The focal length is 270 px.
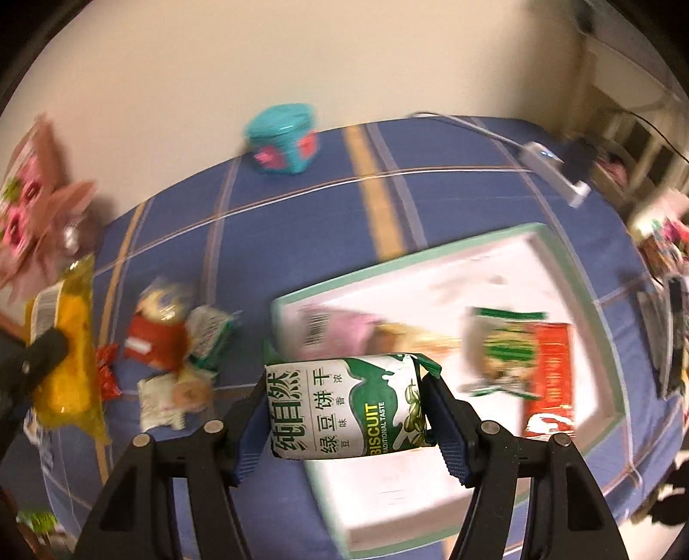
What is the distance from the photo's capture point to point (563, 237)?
0.252 m

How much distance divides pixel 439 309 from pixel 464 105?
0.412m

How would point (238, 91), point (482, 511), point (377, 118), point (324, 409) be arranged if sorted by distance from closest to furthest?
point (482, 511) → point (324, 409) → point (238, 91) → point (377, 118)

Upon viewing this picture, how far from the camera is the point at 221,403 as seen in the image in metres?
0.217

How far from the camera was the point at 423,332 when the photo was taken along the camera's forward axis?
0.197 metres

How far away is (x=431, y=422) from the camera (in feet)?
0.292

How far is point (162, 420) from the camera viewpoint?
0.657 ft

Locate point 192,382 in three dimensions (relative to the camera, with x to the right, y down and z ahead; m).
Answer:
(-0.142, 0.091, 0.203)

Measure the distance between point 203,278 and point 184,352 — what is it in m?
0.104

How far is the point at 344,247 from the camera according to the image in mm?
279

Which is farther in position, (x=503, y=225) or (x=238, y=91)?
(x=238, y=91)

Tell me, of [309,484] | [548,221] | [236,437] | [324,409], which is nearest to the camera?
[236,437]

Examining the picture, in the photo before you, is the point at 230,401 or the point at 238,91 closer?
the point at 230,401

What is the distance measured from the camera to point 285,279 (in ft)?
0.891

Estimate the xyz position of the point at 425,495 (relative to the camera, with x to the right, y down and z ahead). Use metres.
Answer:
(0.065, 0.172, 0.154)

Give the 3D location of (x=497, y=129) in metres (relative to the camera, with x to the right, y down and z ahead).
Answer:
(0.280, -0.288, 0.374)

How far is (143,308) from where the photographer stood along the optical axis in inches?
8.87

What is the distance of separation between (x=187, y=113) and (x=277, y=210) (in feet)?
0.863

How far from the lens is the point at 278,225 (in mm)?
310

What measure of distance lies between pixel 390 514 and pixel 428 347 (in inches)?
5.73

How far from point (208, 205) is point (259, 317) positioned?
0.738ft

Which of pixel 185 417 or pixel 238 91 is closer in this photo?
pixel 185 417

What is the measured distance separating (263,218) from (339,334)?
200mm
